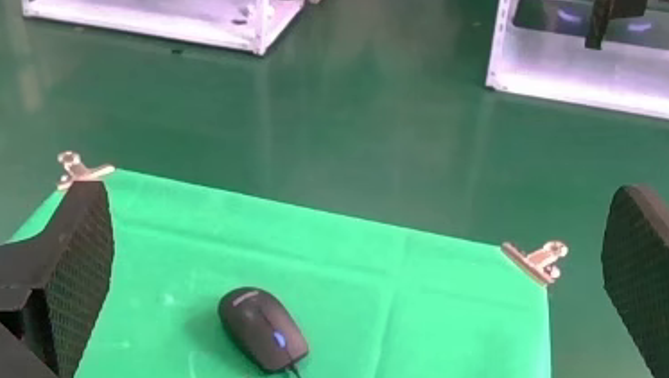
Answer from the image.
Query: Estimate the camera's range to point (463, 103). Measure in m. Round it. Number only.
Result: 2.49
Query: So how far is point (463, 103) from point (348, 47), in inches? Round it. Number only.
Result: 20
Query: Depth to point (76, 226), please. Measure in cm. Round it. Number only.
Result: 14
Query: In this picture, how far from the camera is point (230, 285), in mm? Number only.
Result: 809
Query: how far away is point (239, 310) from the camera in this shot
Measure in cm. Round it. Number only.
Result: 74
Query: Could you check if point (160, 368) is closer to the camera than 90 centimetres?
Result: yes
